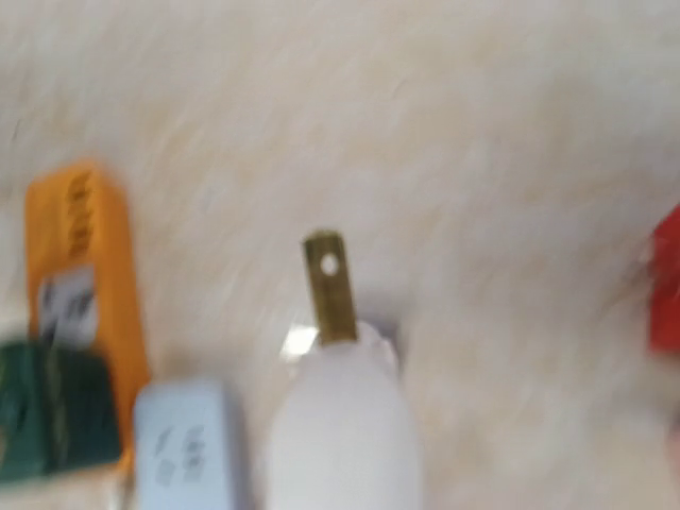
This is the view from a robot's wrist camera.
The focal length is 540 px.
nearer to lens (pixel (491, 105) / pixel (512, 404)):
pixel (512, 404)
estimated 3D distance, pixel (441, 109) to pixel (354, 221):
8cm
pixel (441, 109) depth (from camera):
29cm
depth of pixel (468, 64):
29cm
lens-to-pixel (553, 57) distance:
28cm
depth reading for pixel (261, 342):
26cm
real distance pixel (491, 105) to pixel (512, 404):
16cm
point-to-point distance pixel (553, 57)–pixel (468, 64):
5cm
